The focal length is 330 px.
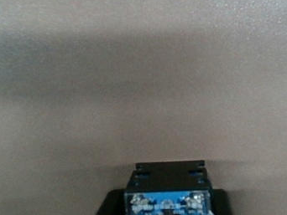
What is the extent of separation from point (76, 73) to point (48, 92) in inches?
0.61

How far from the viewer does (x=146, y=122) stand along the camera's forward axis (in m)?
0.149

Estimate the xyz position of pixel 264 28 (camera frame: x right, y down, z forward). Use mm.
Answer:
(52, -34, 132)

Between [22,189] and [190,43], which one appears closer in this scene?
[190,43]

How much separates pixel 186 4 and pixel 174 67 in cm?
2.7

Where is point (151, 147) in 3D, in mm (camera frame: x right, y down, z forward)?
(4, 18, 152)

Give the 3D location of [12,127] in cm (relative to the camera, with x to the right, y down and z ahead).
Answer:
(-5.9, 0.9, 15.7)

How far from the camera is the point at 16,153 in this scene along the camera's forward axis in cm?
16.0

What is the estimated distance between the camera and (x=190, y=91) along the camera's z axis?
14.3 centimetres

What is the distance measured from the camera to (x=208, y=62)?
139 mm

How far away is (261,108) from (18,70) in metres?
0.109

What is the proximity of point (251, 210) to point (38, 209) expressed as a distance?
102 millimetres

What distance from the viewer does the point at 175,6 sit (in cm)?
13.4

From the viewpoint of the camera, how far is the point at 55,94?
0.494 feet

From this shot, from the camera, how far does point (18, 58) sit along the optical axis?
5.84 inches

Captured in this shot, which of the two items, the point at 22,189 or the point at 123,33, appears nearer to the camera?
the point at 123,33

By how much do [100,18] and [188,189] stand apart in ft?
0.261

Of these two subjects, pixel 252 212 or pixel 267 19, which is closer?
pixel 267 19

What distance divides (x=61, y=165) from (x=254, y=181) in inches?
3.57

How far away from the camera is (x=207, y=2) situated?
0.132 m

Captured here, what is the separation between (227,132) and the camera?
0.478ft
